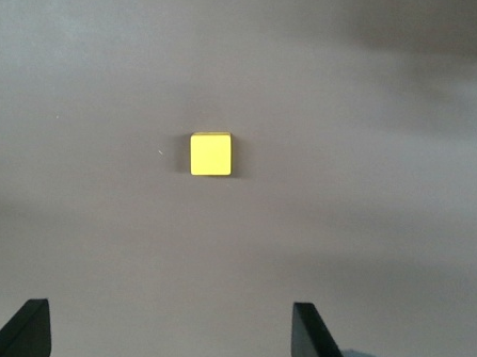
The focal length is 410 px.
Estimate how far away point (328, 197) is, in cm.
56.3
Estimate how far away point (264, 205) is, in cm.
56.9
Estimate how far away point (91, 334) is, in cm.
61.5
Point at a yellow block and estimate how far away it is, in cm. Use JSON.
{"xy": [210, 147], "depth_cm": 51.2}
